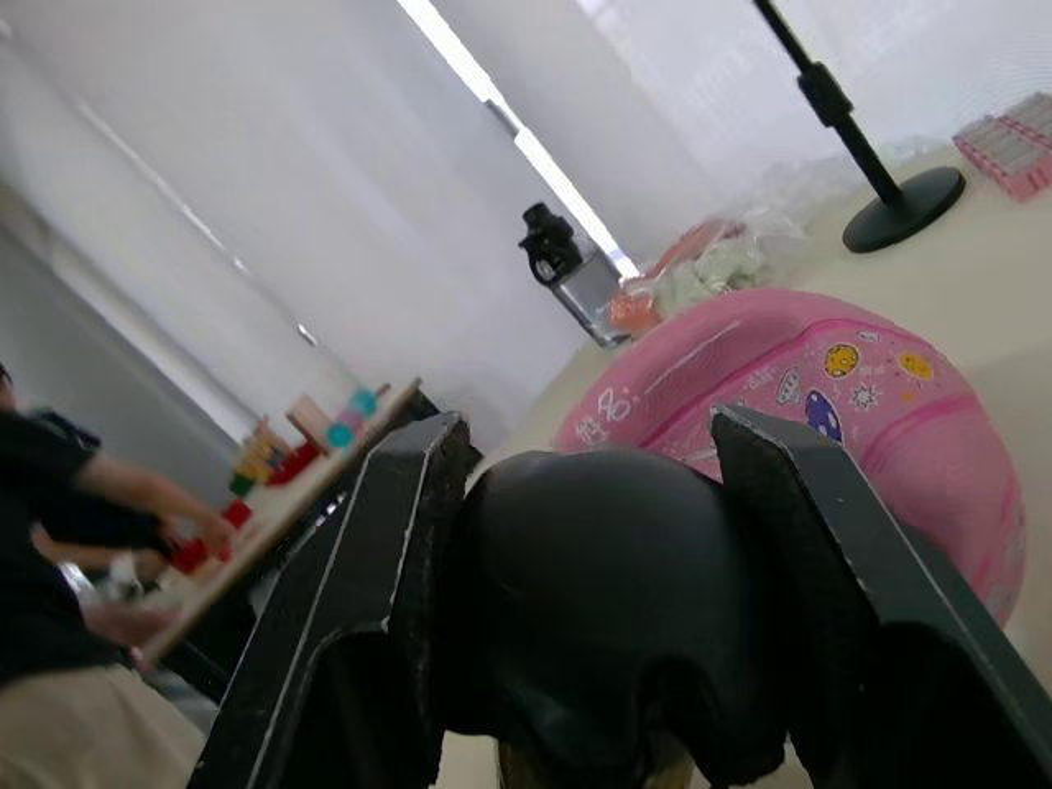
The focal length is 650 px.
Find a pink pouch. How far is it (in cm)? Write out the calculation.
Location: (806, 357)
Edge pixels: (632, 348), (1021, 500)
Span in pixels = √((1021 - 632)² + (500 - 348)²) = 418 px
Real span ≈ 13.6 cm
Depth = focal length · real span / span in pixels = 650 · 13.6 / 418 = 21.1 cm
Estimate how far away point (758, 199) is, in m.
0.614
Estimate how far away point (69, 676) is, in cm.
89.8
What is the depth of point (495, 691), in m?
0.063
